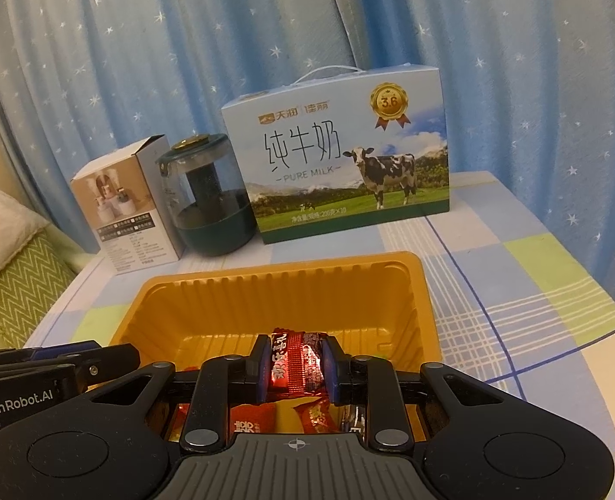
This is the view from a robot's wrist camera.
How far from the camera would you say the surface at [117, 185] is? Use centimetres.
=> About 40.9 centimeters
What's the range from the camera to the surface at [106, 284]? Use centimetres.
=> About 47.0 centimeters
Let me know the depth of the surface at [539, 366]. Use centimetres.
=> About 21.0 centimeters
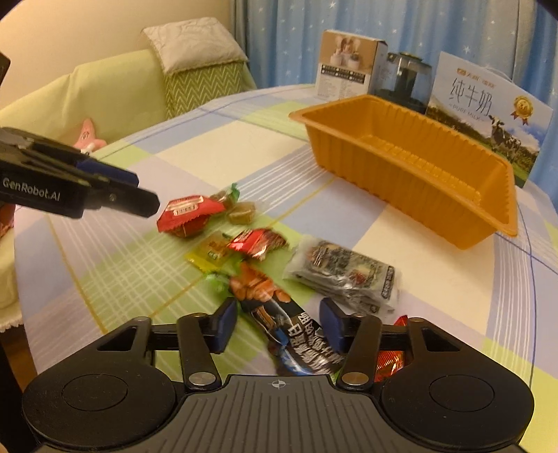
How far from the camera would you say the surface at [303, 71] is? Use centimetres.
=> About 106.7 centimeters
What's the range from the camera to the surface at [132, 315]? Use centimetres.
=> About 16.1 centimeters
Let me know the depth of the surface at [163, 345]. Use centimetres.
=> About 8.2 centimeters
